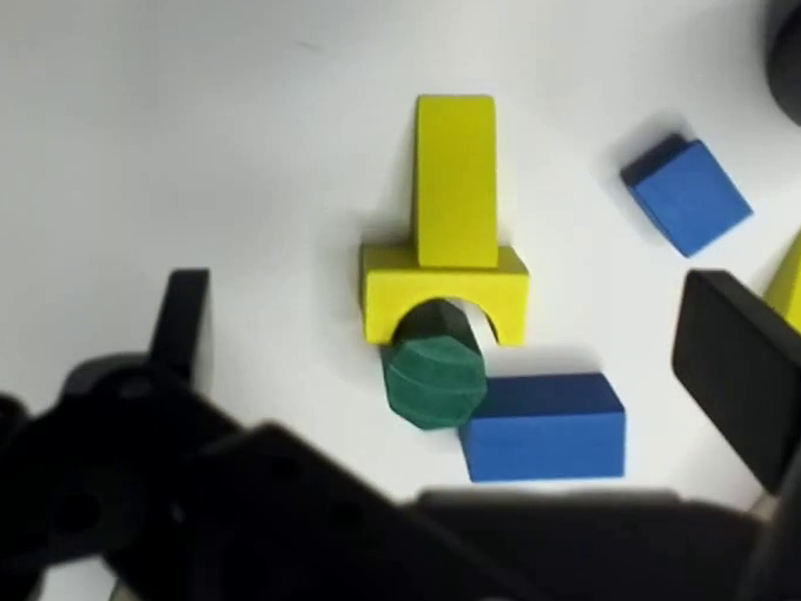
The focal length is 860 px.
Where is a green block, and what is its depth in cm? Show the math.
Location: (436, 383)
Edges: (424, 302), (442, 429)
Span in the image = √((442 - 424)² + (429 - 302)²) = 128 px
Physical span ≈ 4.8 cm
Depth = focal length · physical span / span in the image = 860 · 4.8 / 128 = 32.2 cm
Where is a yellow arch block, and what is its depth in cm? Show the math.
Location: (384, 301)
Edges: (360, 293), (527, 294)
Span in the image = √((527 - 360)² + (294 - 293)²) = 167 px
Physical span ≈ 6.3 cm
Depth = focal length · physical span / span in the image = 860 · 6.3 / 167 = 32.4 cm
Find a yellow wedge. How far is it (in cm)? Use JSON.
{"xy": [456, 182], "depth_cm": 33.5}
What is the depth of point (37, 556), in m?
0.109
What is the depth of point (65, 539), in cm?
11.4
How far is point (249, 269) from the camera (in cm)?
35.4
